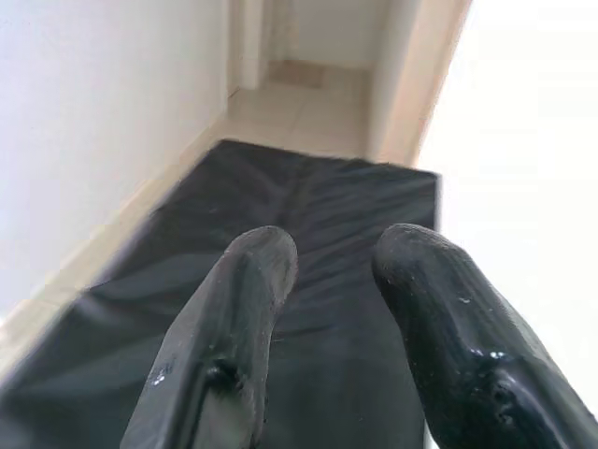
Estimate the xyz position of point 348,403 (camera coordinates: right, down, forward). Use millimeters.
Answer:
(23, 94, 196)

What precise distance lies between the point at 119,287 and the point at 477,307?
25.0 centimetres

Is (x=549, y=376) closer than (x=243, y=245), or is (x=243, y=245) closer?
(x=549, y=376)

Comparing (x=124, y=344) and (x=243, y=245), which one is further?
(x=124, y=344)

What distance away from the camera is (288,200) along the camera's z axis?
334 mm

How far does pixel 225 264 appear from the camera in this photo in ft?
0.241

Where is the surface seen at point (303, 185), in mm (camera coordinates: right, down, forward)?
(0, -35, 352)

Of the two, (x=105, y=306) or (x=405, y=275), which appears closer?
(x=405, y=275)

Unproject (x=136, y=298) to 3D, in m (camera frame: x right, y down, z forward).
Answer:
(-0.110, 0.050, 0.249)

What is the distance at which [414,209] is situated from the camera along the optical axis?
1.104ft

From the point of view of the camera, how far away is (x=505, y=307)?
0.061 m

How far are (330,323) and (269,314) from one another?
0.551 ft

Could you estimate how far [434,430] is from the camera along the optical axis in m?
0.067

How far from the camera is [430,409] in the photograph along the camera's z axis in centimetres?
6.7

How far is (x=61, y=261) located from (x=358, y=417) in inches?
34.64

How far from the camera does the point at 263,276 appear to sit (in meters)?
0.074

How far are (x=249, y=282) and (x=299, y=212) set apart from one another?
9.95 inches

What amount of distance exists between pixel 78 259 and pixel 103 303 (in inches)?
30.01

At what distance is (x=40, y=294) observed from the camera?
0.872 meters

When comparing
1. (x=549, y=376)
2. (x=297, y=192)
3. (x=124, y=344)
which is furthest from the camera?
(x=297, y=192)

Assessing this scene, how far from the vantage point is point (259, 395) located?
0.204ft

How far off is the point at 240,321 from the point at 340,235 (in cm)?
24.3

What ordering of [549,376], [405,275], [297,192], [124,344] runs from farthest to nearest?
[297,192] > [124,344] > [405,275] > [549,376]
